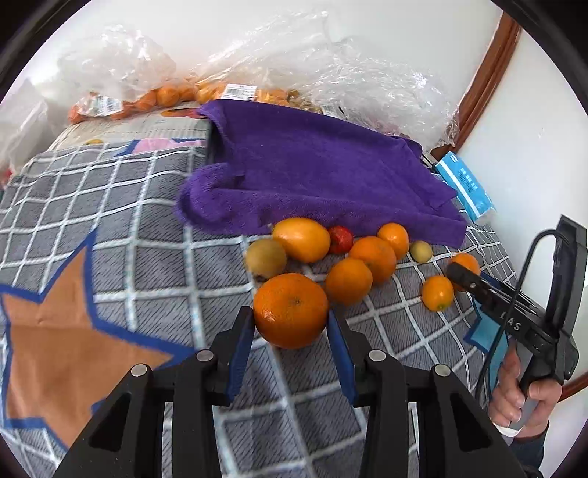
Between the checked blanket at pixel (x=129, y=228) and the large orange at pixel (x=290, y=311), the object deeper in the scene is the checked blanket.
For the spot at (x=223, y=243) versus the spot at (x=479, y=230), closer to the camera is the spot at (x=223, y=243).
Measured from the camera, the closer of the spot at (x=318, y=201) and the spot at (x=229, y=90) is the spot at (x=318, y=201).
